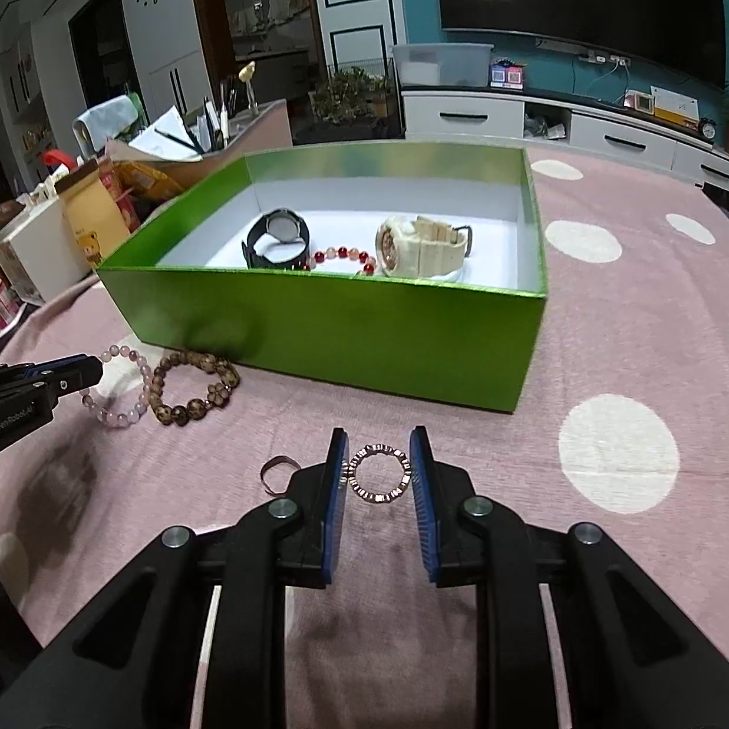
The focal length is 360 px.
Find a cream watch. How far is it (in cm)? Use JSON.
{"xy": [422, 246], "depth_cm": 22.2}
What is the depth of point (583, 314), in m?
0.215
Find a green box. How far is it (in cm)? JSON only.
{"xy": [339, 341], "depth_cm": 16.8}
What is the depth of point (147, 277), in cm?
17.7
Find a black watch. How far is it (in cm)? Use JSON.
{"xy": [277, 237], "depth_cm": 30.5}
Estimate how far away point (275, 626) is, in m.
0.044
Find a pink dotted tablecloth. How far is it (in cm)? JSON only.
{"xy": [652, 328], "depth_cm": 19.9}
